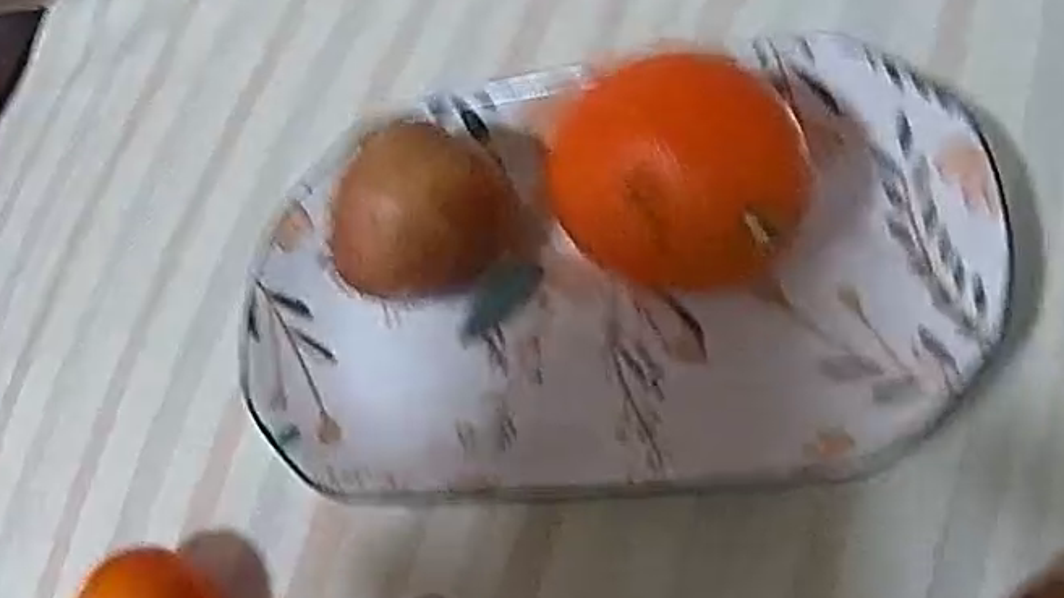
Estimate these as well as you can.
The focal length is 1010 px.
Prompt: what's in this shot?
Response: A brownish round fruit and a larger bright orange one sit on a white tray with a leafy floral pattern, on a pale striped surface, with part of another orange item at the bottom left edge.

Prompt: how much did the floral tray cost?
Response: Can't tell the price from a photo.

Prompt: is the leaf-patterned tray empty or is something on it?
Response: not empty, two items on it

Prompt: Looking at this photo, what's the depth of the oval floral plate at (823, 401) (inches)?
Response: 12.3 inches

